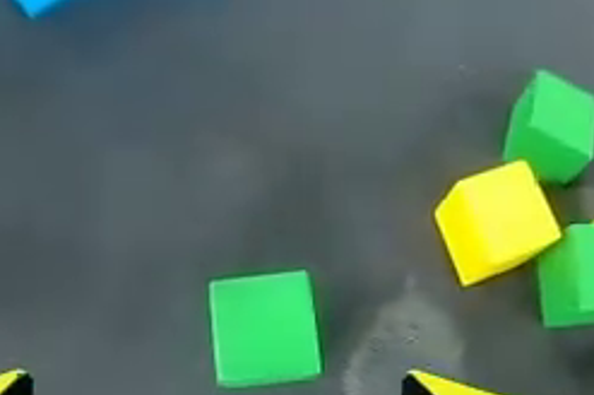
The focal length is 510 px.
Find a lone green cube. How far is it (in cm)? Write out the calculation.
Location: (263, 328)
Edge pixels: (258, 276), (270, 384)
Span in pixels = √((270 − 258)² + (384 − 276)²) = 109 px
Physical span ≈ 2.9 cm
Distance from the camera = focal length × physical span ÷ span in pixels = 510 × 2.9 ÷ 109 = 13.6 cm
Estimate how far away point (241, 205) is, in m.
0.183
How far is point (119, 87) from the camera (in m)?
0.209
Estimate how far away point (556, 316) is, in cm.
14.7
